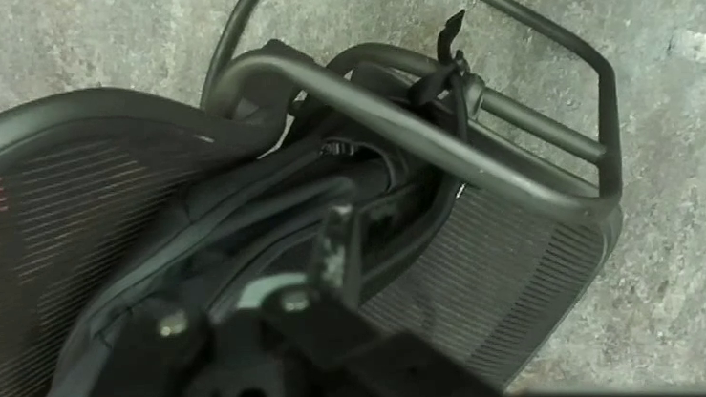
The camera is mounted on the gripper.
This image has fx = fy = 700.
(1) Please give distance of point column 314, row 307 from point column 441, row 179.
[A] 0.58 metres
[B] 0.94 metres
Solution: A
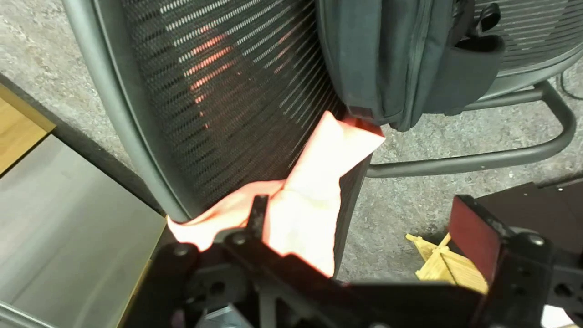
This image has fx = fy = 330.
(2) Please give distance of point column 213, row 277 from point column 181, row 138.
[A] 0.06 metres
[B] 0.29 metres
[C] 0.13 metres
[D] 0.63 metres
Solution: C
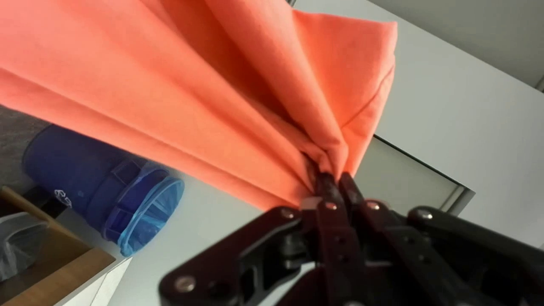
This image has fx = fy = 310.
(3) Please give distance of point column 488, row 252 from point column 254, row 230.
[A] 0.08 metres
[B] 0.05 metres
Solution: A
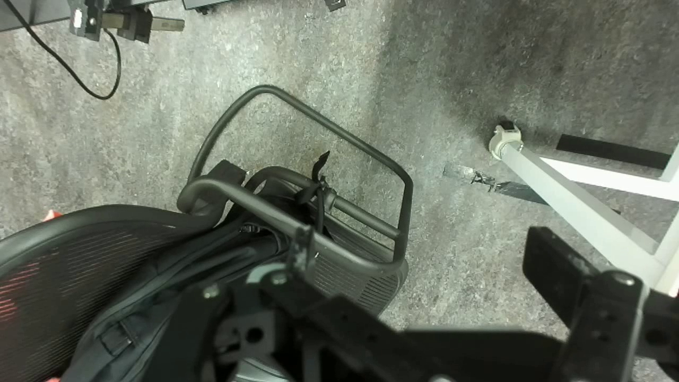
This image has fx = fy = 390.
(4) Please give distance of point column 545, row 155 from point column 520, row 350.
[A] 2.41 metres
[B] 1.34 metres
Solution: B
